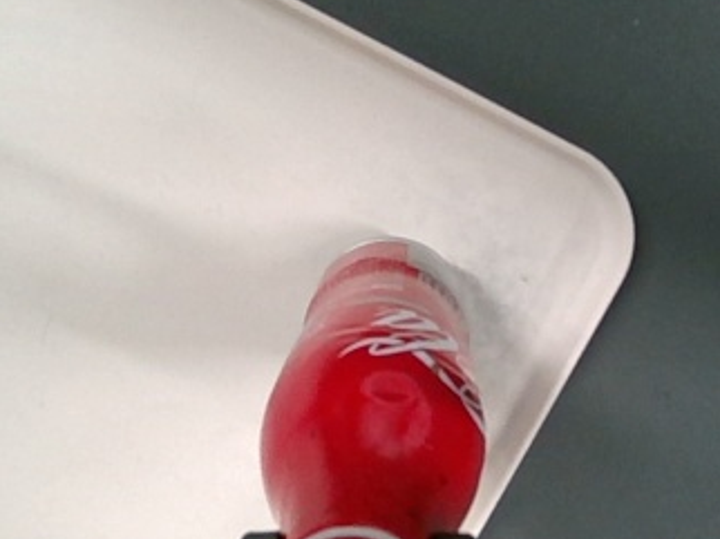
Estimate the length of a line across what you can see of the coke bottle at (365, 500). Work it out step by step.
Actual size ≈ 3.9 cm
Endpoints: (268, 500), (472, 501)
Size in pixels = √((472 − 268)² + (501 − 500)²) = 204 px
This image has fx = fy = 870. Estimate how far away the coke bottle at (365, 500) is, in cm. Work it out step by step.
Depth = focal length × actual size ÷ size in pixels = 870 × 3.9 ÷ 204 = 16.6 cm
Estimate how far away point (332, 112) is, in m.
0.318
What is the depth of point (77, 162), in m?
0.323
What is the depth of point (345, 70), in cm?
31.6
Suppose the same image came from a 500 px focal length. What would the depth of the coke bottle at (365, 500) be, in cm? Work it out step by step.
Depth = focal length × actual size ÷ size in pixels = 500 × 3.9 ÷ 204 = 9.6 cm
